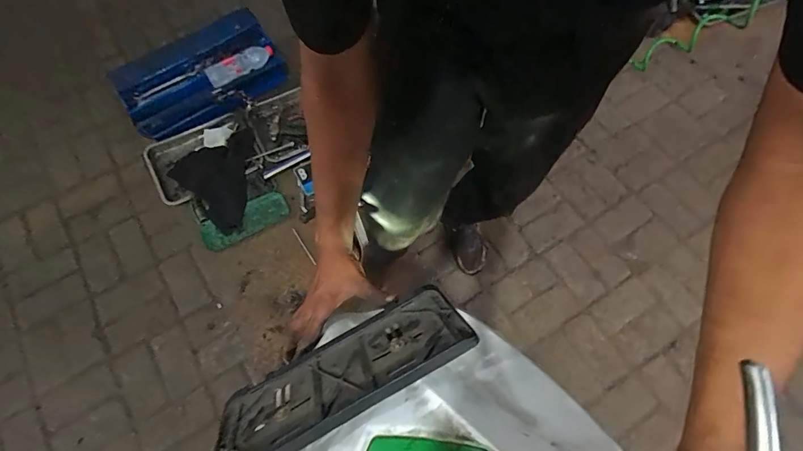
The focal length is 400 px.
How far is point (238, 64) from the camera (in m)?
1.394
